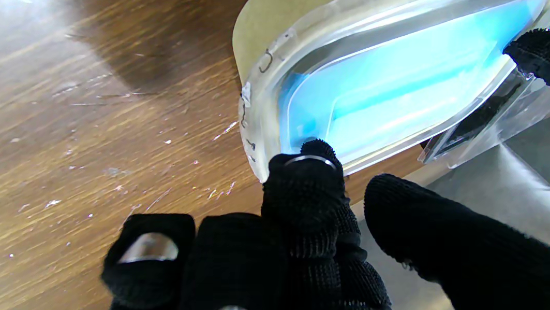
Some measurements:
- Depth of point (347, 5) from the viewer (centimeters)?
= 10
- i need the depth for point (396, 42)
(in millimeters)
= 113
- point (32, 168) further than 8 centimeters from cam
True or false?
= true
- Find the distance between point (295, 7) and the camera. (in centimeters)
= 11
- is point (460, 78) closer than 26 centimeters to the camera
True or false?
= true
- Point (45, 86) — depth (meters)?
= 0.10
